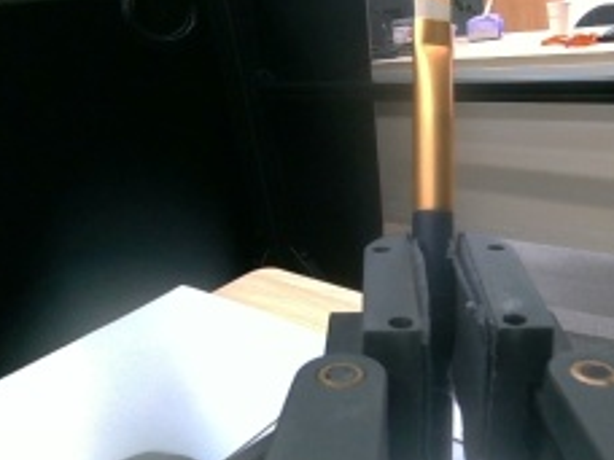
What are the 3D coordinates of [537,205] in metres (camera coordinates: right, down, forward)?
(0.604, -0.064, 1.473)

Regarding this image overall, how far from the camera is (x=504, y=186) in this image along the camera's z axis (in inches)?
59.91

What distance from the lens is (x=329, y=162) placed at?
53.87 inches

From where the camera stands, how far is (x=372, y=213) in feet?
4.49

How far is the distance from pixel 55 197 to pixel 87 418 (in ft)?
2.29

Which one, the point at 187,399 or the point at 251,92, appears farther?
the point at 251,92

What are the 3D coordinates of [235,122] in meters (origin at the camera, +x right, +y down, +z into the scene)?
(-0.165, -0.258, 1.447)

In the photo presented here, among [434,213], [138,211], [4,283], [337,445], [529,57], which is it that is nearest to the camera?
[337,445]

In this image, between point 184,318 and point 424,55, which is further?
point 184,318

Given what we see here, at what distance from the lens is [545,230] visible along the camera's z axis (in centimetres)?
148.2

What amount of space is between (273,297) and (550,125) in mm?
1040

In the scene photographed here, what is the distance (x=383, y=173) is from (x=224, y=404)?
1433mm

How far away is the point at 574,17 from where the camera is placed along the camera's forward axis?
1.81 metres

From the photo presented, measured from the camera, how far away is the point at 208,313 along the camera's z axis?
0.55 metres

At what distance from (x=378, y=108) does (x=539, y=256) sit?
649 mm

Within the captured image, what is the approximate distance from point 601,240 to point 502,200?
282 millimetres

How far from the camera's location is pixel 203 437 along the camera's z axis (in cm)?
38.6

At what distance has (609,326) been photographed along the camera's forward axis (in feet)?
5.09

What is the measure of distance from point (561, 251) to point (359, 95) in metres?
0.80

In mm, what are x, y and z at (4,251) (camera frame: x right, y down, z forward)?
(-464, 35, 973)

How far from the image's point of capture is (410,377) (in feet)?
0.25

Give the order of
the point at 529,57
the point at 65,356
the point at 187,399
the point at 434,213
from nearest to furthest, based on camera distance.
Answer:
the point at 434,213
the point at 187,399
the point at 65,356
the point at 529,57

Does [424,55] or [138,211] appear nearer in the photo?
[424,55]
